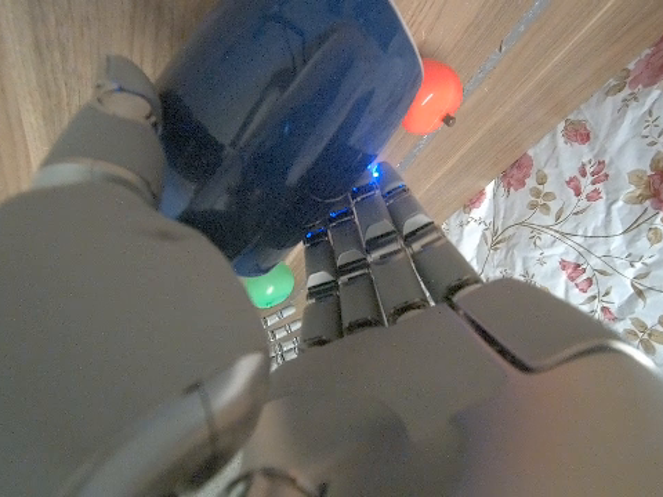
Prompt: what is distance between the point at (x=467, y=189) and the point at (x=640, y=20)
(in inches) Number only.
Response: 11.3

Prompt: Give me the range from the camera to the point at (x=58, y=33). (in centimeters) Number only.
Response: 18.2

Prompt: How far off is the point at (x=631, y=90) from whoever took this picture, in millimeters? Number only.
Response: 411

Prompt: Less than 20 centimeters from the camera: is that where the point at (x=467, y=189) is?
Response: no

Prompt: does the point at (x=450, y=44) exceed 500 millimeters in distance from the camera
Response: no

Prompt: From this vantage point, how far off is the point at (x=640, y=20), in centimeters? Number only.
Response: 35.1

